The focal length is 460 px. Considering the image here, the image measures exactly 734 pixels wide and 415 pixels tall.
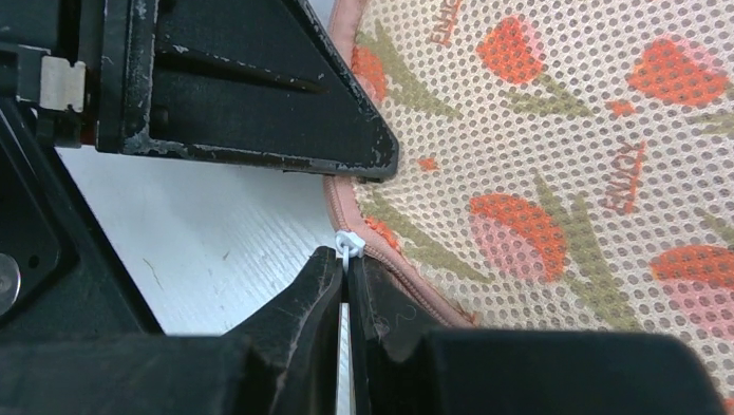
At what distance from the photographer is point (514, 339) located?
0.112 feet

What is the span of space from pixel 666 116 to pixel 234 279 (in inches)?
6.42

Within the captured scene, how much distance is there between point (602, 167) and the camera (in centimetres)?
13.2

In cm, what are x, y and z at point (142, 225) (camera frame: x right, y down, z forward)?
(-10.3, 0.8, 20.7)

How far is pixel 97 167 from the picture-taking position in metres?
0.219

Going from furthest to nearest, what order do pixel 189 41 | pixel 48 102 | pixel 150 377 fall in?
pixel 189 41 → pixel 48 102 → pixel 150 377

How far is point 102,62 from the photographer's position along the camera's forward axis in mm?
95

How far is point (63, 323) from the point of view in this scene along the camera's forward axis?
0.674ft

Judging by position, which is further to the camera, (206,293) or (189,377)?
(206,293)

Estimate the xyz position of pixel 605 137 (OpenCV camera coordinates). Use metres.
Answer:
(0.068, -0.020, 0.132)

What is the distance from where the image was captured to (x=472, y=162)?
0.143 meters

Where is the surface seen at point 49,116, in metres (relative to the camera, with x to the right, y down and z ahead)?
(-0.069, -0.020, 0.096)

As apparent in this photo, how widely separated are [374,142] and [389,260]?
0.037 metres

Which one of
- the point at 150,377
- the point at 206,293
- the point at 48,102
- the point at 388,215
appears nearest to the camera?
the point at 150,377

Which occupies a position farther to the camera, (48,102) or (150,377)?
(48,102)

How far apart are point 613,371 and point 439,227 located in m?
0.109

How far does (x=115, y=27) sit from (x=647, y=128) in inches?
5.40

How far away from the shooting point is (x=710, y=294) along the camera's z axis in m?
0.119

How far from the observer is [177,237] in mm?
202

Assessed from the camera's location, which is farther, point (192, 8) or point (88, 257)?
point (88, 257)

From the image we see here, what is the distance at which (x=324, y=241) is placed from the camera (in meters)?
0.187

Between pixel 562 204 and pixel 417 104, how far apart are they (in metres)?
0.054

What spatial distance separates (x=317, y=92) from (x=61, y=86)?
0.065m
